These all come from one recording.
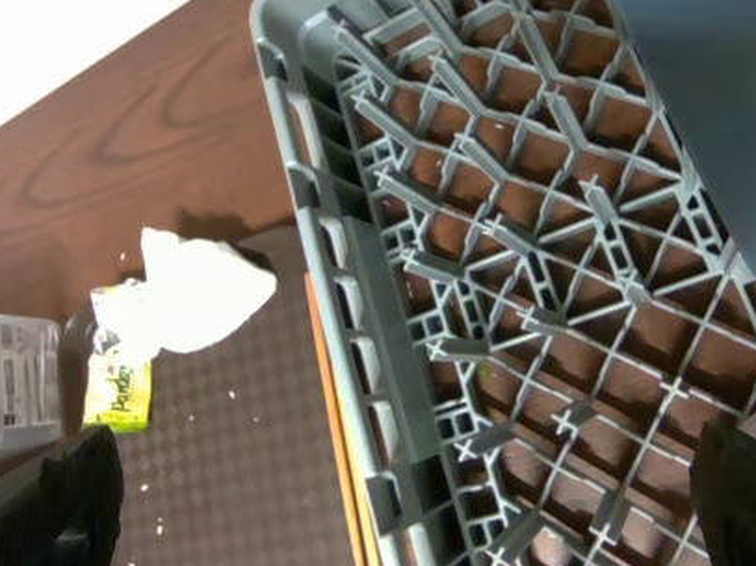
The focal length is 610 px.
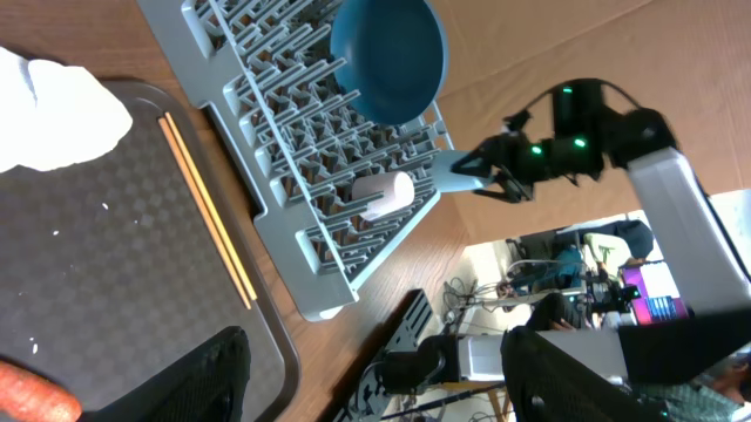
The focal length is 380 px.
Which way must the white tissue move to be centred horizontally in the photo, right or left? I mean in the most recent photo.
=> Right
